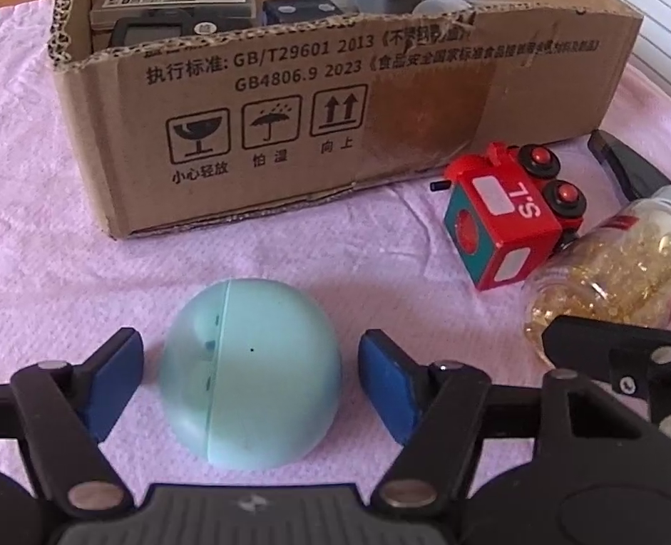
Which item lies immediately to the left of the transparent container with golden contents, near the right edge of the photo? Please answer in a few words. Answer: The red toy vehicle.
The pale blue egg-shaped capsule seen at (252, 384) further away than point (376, 261)? (yes/no) Answer: no
How far is point (369, 461) from where the picture was taken? Answer: 14.8 cm
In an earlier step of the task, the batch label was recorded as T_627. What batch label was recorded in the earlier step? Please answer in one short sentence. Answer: The recorded batch label was T_627.
camera to point (604, 537) distance pls Answer: 5.4 cm
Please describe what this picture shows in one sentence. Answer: A robotic gripper with blue pads is positioned around a pale turquoise rounded object on a pink cloth, with a cardboard box, a red toy vehicle and a clear container of golden contents nearby.
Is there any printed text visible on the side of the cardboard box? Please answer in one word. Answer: Yes
Please verify whether the lens is less than 10 cm from the open cardboard box seen at (330, 135). (yes/no) Answer: no
